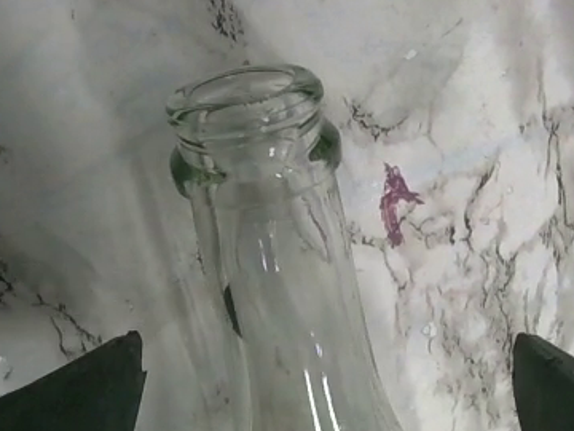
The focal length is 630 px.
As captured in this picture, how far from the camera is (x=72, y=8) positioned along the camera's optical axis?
13.9cm

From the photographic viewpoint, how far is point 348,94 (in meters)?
0.172

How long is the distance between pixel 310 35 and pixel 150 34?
0.039 m

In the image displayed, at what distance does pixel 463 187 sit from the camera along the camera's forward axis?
200 mm

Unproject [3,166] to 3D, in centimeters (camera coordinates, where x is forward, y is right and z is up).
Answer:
(14.6, -6.2, 1.0)

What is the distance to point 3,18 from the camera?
0.135 m

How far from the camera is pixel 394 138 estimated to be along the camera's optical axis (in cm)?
18.3

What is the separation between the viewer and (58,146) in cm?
14.9

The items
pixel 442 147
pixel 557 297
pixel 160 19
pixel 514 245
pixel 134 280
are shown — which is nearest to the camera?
pixel 160 19

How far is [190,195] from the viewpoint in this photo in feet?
0.539

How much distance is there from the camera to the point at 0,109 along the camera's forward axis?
0.142 m

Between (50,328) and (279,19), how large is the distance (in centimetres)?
9.7

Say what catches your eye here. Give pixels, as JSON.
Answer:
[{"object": "clear glass wine bottle", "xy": [314, 407]}]

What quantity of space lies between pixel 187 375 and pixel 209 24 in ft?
0.325

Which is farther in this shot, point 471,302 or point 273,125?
point 471,302

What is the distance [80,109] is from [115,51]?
15 mm

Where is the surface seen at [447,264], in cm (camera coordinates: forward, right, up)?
(21.1, 5.5, -1.7)

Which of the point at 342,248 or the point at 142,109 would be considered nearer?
the point at 142,109
